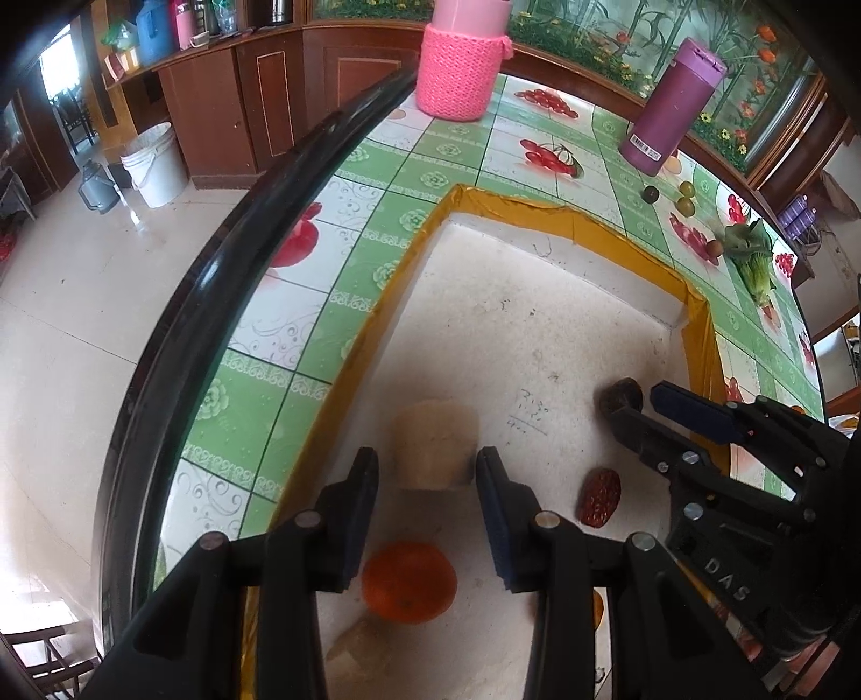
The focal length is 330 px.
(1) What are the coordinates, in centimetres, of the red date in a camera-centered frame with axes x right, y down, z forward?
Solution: (8.1, 5.8, 13.1)
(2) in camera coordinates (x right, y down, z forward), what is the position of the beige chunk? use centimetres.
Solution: (0.3, 2.7, 11.1)
